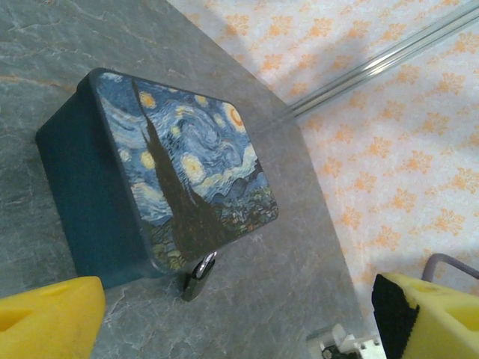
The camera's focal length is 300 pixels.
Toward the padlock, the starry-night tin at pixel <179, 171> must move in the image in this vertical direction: down.
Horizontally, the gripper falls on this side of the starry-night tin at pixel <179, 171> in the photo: right
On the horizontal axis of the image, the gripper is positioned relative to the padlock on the right.
